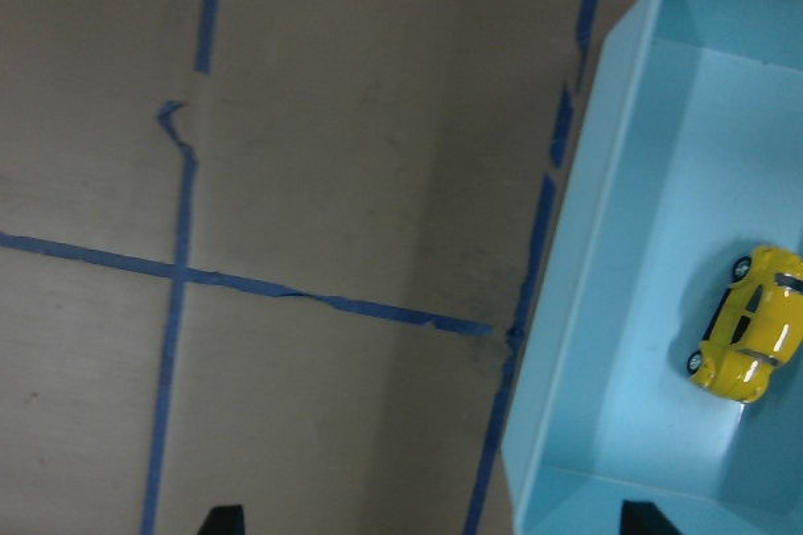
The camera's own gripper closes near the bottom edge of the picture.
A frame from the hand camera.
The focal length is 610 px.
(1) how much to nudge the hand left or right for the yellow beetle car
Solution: Something like 8.7 inches right.
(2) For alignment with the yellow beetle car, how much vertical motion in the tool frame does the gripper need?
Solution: Shift 0.6 inches up to line up.
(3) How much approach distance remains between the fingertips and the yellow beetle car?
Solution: I'd say 8.8 inches.
